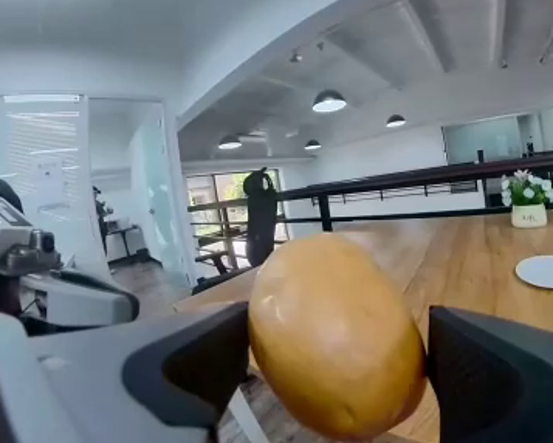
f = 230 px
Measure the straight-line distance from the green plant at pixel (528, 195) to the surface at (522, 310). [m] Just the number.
0.50
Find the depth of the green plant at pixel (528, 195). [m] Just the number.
0.46
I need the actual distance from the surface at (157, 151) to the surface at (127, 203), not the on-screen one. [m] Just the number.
2.92
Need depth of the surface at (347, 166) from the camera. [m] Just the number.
6.86
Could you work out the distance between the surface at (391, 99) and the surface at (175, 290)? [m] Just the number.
6.75
